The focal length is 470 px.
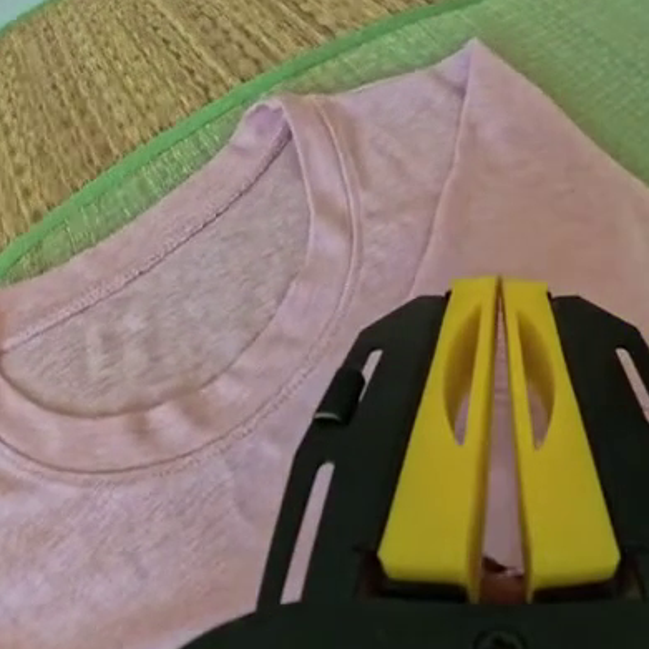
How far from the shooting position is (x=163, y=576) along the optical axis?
20.9 cm

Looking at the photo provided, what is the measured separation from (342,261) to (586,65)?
28.5 centimetres

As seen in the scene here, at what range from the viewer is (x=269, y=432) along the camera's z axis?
0.229 meters

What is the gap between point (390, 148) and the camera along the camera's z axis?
284 millimetres

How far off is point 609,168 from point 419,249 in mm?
152

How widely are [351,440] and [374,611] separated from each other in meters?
0.033

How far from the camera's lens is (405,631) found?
52 millimetres

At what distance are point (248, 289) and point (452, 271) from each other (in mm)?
111

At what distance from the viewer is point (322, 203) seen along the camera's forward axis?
272 millimetres

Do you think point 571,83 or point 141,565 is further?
point 571,83

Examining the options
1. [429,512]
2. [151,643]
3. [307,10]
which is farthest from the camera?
[307,10]

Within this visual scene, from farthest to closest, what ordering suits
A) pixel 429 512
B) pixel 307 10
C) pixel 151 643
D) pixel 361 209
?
pixel 307 10, pixel 361 209, pixel 151 643, pixel 429 512

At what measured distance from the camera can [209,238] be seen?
10.76 inches

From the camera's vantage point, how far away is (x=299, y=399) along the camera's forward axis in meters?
0.233

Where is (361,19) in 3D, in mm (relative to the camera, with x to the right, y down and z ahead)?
(13, -255, 351)

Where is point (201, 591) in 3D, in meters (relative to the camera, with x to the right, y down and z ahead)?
(-0.066, 0.122, 0.205)

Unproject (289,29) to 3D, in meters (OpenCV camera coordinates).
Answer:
(-0.045, -0.237, 0.349)

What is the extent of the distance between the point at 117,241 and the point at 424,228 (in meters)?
0.185

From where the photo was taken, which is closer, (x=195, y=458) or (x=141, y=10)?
(x=195, y=458)

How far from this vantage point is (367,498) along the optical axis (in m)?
0.074

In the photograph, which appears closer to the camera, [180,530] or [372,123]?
[180,530]

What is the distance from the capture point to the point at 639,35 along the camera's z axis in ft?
1.096
